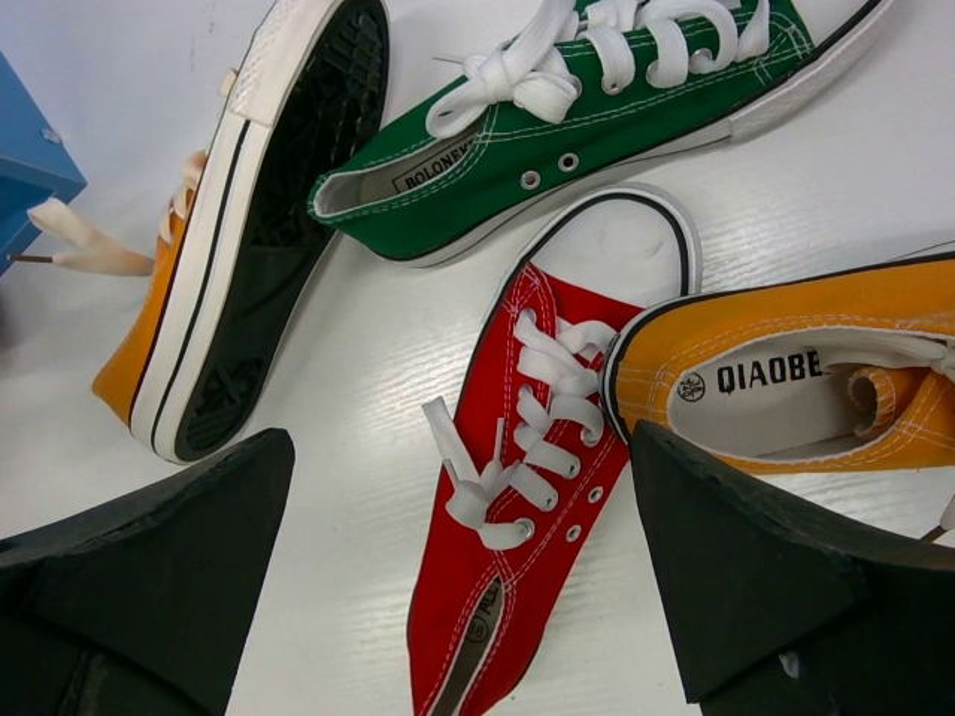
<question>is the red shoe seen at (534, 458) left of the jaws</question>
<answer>no</answer>
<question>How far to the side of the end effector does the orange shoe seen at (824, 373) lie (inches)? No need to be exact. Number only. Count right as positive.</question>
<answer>+5</answer>
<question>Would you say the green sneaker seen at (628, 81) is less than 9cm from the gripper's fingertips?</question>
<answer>no</answer>
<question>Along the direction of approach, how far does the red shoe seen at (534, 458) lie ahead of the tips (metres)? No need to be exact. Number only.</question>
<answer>0.04</answer>
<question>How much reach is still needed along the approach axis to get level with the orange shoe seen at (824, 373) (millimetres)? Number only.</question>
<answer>57</answer>
